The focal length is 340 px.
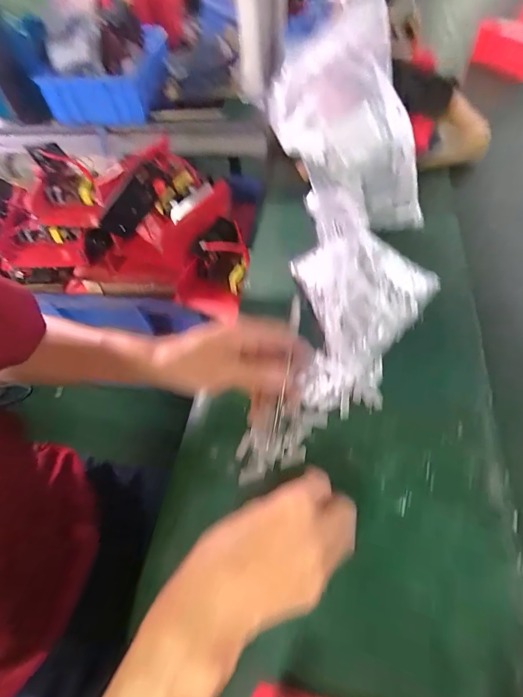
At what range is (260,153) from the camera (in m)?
0.74

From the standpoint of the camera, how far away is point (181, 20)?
1.02 metres

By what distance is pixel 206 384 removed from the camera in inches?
12.69

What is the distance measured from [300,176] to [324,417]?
0.43 meters

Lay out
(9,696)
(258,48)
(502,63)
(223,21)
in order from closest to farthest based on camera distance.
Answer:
1. (9,696)
2. (258,48)
3. (223,21)
4. (502,63)

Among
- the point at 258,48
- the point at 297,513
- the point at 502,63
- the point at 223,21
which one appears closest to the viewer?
the point at 297,513

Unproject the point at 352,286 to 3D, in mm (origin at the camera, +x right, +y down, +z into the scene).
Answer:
(100, -69, 376)

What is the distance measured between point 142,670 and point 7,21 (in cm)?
104.8

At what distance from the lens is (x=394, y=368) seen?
0.44 m

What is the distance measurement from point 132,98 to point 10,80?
0.23 metres

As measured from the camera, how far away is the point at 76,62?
0.65 metres

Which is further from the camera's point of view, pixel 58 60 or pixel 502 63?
pixel 502 63

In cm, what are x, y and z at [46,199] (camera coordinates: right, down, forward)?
(-40.2, -27.8, 64.0)

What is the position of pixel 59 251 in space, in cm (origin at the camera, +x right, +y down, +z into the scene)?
(-39.5, -18.9, 67.0)

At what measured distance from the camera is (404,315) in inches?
15.53

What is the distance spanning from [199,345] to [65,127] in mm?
731

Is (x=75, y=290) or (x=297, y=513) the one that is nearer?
(x=297, y=513)

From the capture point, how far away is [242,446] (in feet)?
1.12

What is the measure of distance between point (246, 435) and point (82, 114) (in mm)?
745

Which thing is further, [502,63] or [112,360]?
[502,63]

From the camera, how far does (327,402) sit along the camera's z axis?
365 millimetres

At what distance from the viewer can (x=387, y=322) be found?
15.34 inches

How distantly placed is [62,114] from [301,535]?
880mm
